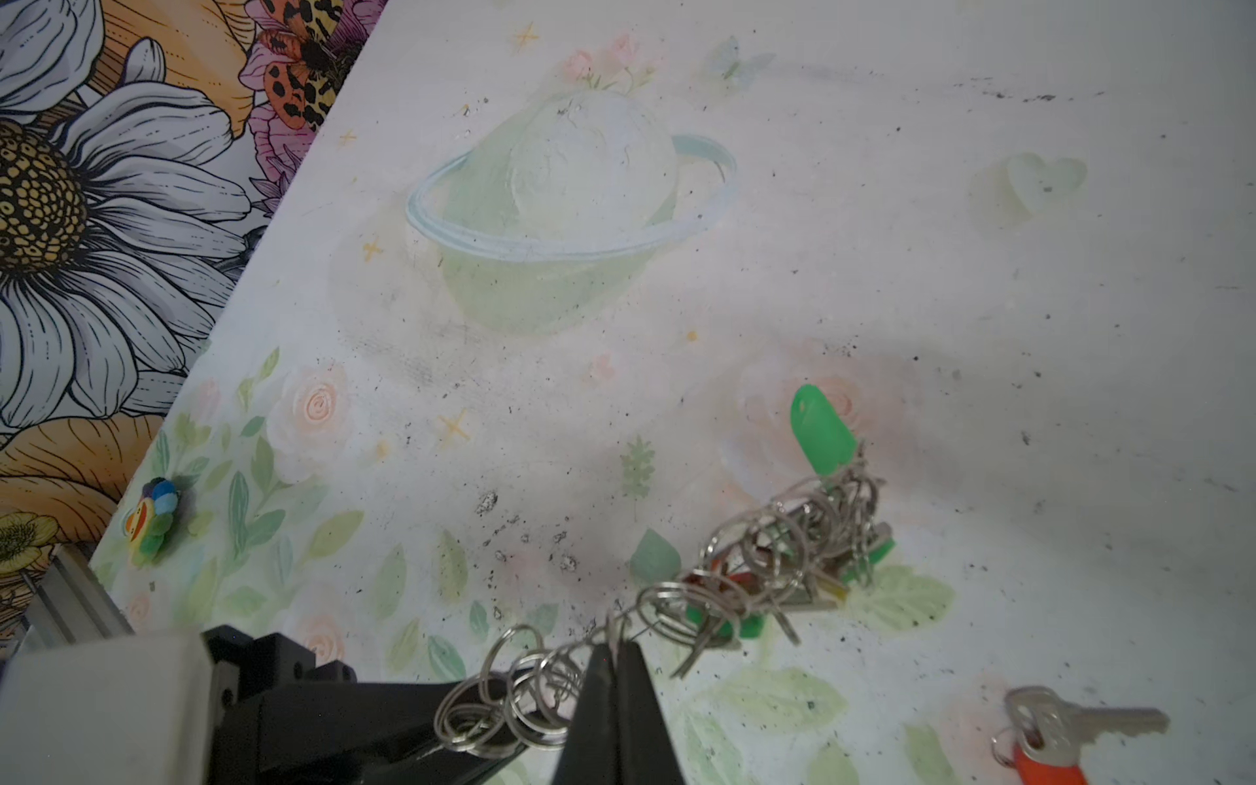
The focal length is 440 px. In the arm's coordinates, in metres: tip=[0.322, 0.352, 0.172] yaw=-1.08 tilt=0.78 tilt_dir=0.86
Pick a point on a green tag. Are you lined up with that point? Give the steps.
Green tag: at (818, 429)
Going straight down, the gripper lands at: (708, 586)
Offset right in the picture ≈ 0.064 m
Offset up in the picture ≈ 0.077 m
Picture right, in the arm's axes = (cos(yaw), sin(yaw)) = (cos(-1.08), sin(-1.08)) = (0.471, -0.882)
Picture up, in the arm's axes = (-sin(yaw), cos(yaw)) = (0.882, 0.471)
Move = offset right × picture right + offset up × picture up = 0.064 × (0.471, -0.882) + 0.077 × (0.882, 0.471) = (0.098, -0.020) m
Goal = tip + move = (0.322, 0.352) + (0.098, -0.020) = (0.420, 0.332) m
Distance to move = √(0.098² + (-0.020)²) = 0.100 m
Lined up (within 0.02 m)? 0.100 ≥ 0.02, so no
